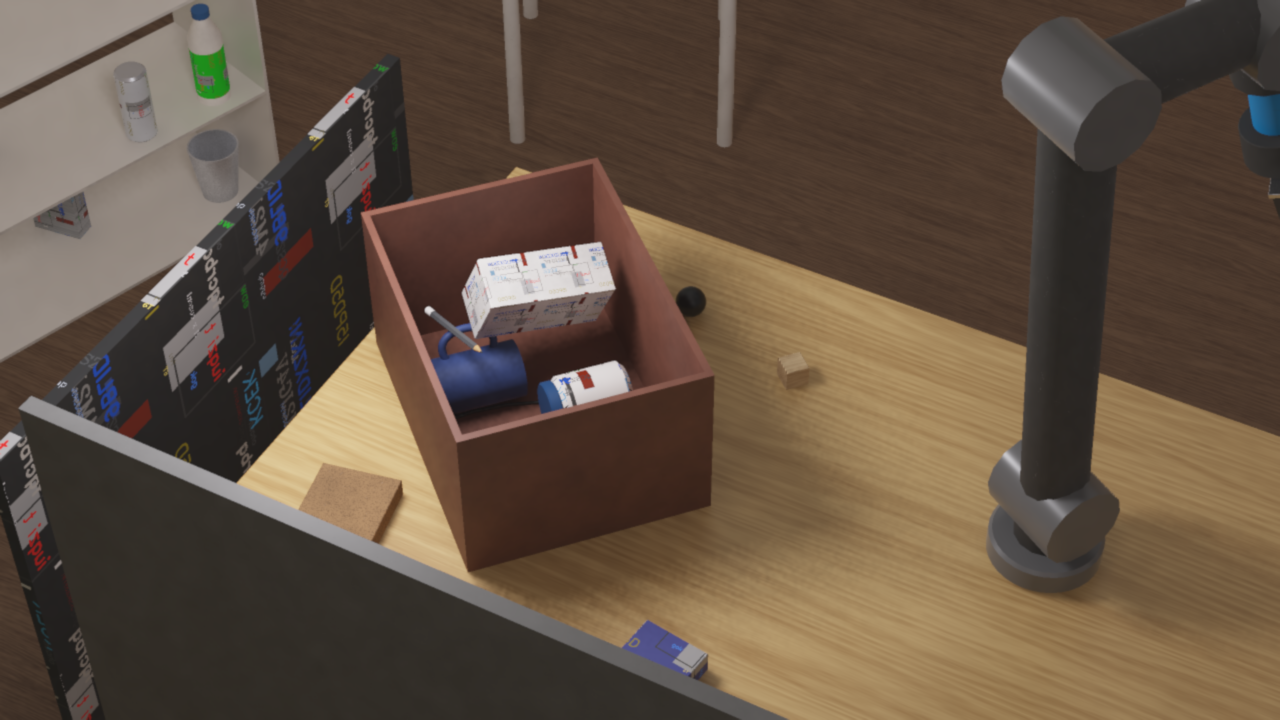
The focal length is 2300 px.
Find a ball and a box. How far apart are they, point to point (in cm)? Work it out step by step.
Ball: pixel (691, 301), depth ≈ 291.5 cm
Box: pixel (538, 290), depth ≈ 272.4 cm
Gap in the image plane ≈ 18.6 cm
Depth gap = 291.5 - 272.4 = 19.1 cm
Straight-line distance = sqrt(gap in the image plane^2 + depth gap^2) = sqrt(18.6^2 + 19.1^2) = 26.7 cm
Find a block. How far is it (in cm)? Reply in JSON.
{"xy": [793, 370], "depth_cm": 283.3}
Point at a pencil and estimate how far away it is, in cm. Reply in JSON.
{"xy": [452, 330], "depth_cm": 276.6}
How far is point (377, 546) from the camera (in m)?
2.177
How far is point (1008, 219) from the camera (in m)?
4.064
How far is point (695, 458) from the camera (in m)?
2.648
